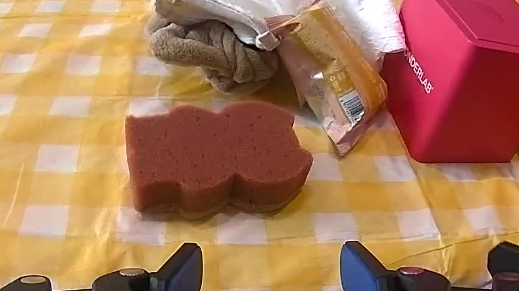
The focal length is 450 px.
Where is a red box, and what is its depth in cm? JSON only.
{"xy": [468, 79], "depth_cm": 30.4}
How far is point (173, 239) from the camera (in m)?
0.274
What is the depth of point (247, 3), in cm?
35.0
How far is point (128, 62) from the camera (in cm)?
38.9
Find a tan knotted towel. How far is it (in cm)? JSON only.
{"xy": [207, 50], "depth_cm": 33.0}
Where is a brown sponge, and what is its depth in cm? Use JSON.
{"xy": [211, 155], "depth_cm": 28.5}
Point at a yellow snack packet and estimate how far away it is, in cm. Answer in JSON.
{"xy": [334, 66], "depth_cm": 34.0}
